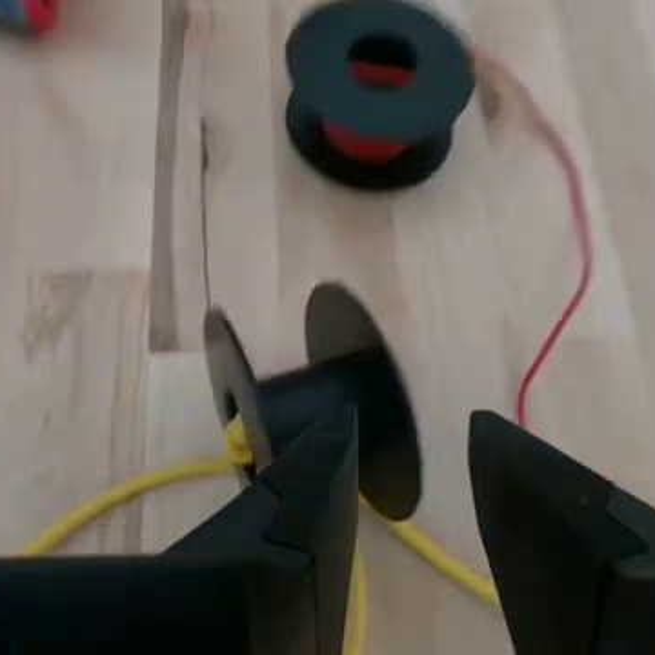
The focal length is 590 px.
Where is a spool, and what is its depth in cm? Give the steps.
Position in the image: (377, 57)
Endpoints: (290, 95), (470, 95)
Apparent span = 470 - 290 = 180 px
Real span ~ 6.2 cm
Depth = focal length * real span / apparent span = 590 * 6.2 / 180 = 20.3 cm
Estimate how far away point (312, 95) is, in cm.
19.7
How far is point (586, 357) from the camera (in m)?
0.21
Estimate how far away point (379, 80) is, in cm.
20.9
